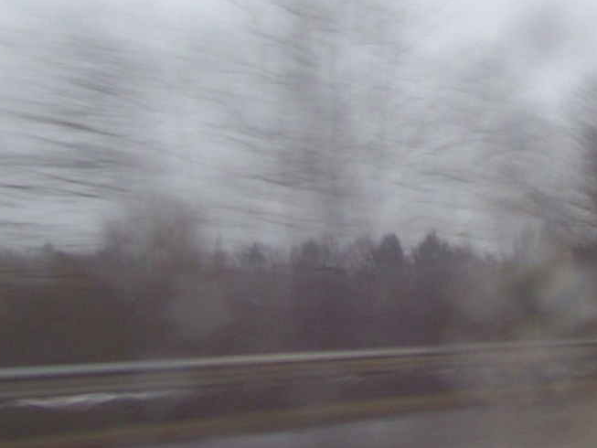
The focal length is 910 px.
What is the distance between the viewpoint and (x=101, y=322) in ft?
42.0

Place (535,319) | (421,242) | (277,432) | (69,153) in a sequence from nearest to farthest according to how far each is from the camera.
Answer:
1. (277,432)
2. (69,153)
3. (421,242)
4. (535,319)

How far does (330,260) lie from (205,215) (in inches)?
161

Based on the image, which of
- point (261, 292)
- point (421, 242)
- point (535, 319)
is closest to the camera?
point (261, 292)

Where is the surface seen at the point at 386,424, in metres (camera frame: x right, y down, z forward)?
(1.01, 2.21, 10.25)

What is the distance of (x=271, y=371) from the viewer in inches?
422

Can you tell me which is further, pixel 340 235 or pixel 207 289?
pixel 340 235

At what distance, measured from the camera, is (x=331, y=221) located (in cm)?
2052

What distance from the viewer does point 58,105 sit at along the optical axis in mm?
14108

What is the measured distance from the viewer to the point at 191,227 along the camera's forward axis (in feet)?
44.2

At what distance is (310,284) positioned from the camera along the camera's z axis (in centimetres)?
1841

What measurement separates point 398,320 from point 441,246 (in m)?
1.59

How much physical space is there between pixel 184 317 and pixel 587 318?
1041 centimetres

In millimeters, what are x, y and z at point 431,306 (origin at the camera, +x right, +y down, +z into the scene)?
(2464, 1482, 16646)

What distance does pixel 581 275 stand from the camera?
67.0 ft

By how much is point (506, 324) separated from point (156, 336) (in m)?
8.61

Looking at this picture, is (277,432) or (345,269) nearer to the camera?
(277,432)

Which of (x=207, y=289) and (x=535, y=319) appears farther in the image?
(x=535, y=319)

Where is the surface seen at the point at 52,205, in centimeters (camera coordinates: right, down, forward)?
(-363, -24, 1380)

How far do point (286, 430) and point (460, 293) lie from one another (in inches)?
312

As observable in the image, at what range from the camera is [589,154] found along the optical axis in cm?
2368

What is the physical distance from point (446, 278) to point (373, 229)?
7.18 feet

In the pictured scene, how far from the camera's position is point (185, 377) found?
10.0m
